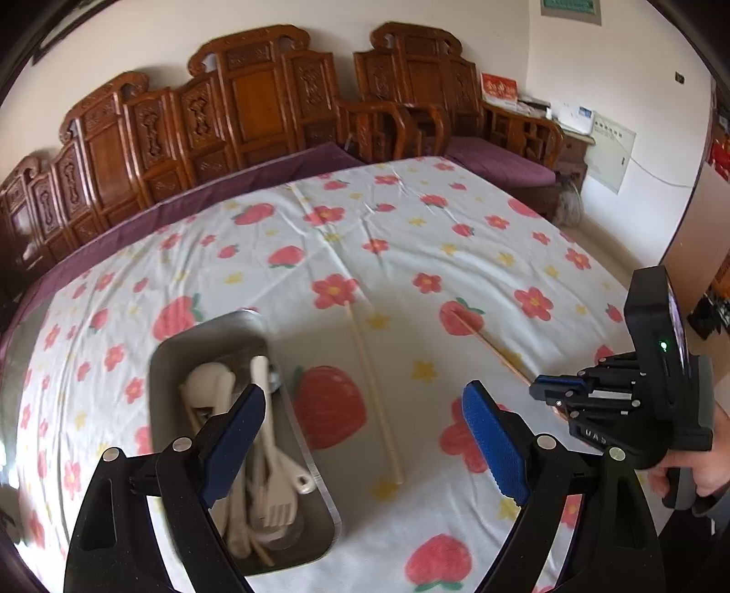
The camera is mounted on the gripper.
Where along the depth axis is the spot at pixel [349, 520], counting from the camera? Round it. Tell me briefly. Close to 0.17 m.
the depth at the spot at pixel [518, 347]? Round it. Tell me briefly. 0.26 m or so.
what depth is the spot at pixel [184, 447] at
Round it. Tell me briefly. The spot at pixel [184, 447] sits about 0.06 m away.
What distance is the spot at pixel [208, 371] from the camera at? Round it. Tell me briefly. Around 0.23 m.
